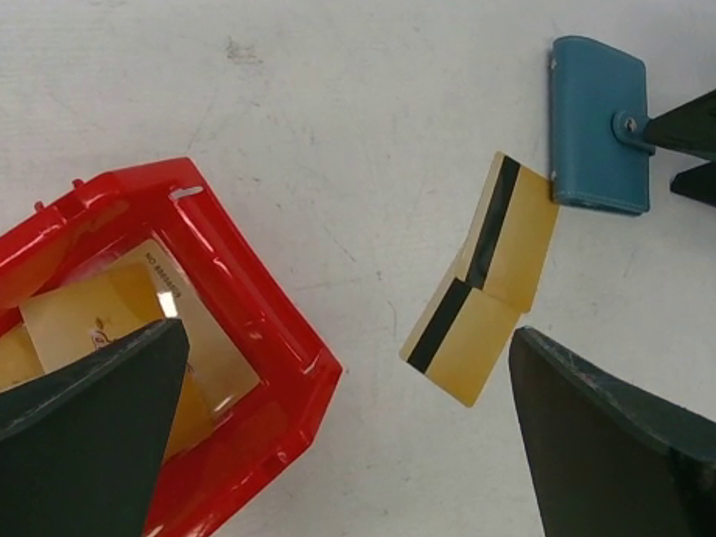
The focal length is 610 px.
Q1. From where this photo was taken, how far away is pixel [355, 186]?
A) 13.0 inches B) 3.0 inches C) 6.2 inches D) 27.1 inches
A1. A

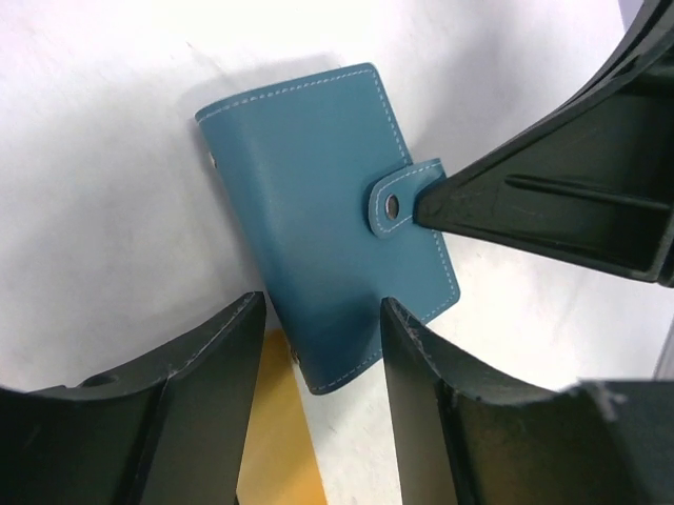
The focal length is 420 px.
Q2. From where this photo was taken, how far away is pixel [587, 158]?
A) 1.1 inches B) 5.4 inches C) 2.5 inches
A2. B

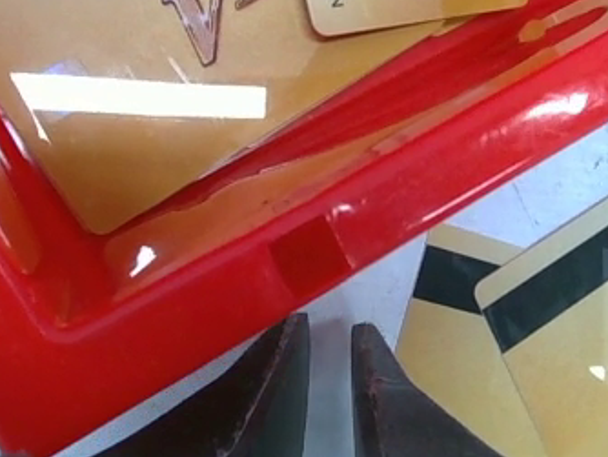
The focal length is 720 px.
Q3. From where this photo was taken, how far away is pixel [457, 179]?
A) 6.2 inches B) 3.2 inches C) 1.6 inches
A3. B

